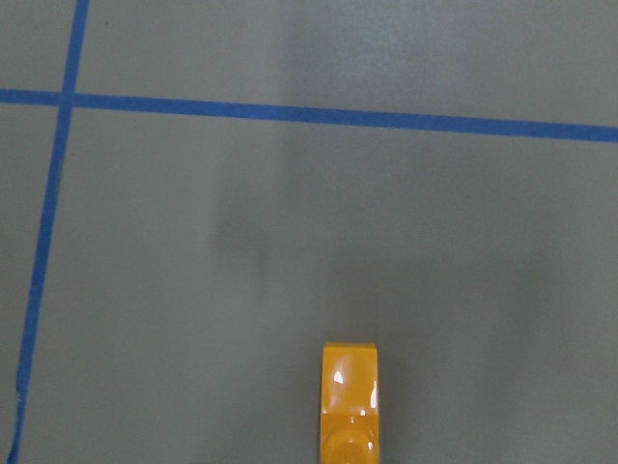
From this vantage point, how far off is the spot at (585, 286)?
around 267mm
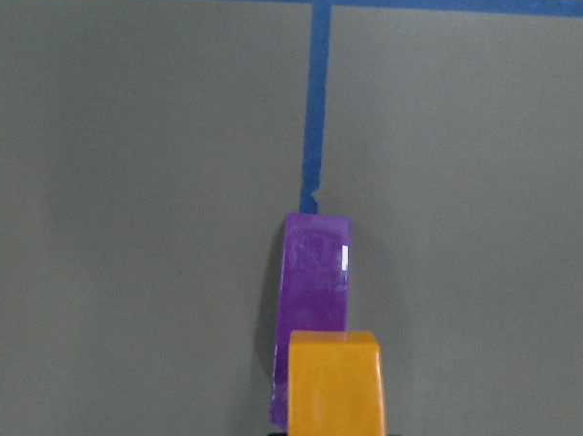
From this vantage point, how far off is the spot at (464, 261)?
around 229mm
